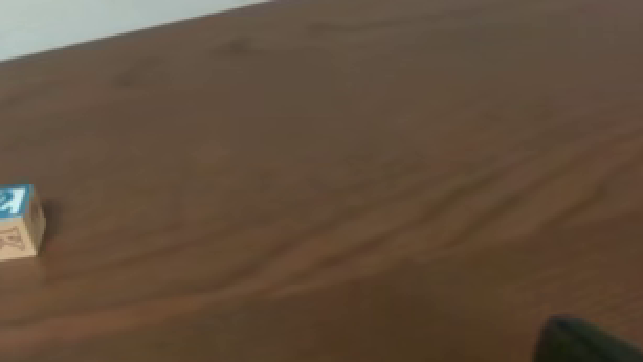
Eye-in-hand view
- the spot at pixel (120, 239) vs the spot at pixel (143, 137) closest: the spot at pixel (120, 239)
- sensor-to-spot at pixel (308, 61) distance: 52.1 cm
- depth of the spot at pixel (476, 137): 43.1 cm
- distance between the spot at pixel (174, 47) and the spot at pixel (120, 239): 23.9 cm
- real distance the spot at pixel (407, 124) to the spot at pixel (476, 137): 4.2 cm
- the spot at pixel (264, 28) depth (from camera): 57.1 cm
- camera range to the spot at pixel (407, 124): 44.5 cm
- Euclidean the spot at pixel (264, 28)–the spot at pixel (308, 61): 7.4 cm
